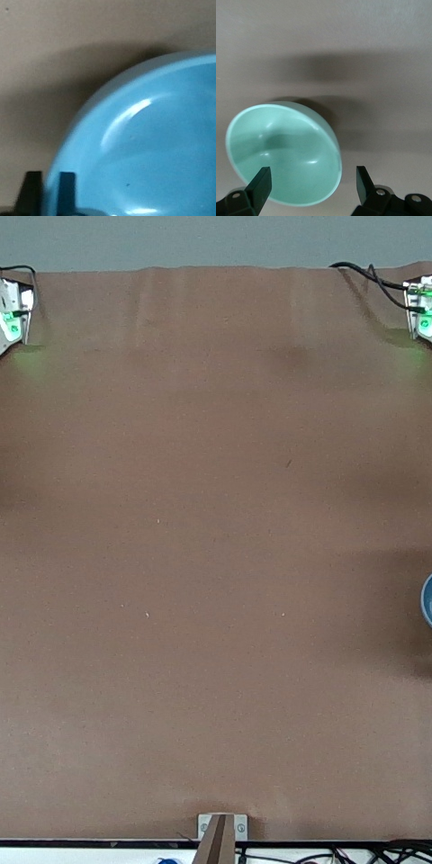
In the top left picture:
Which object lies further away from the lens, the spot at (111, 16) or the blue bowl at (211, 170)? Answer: the blue bowl at (211, 170)
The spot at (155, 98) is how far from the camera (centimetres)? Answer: 18.1 cm
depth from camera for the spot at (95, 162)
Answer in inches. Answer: 7.4 in
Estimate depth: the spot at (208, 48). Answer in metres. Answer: 0.179 m
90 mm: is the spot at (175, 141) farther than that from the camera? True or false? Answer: true
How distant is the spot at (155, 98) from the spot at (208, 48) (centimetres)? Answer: 3.4 cm
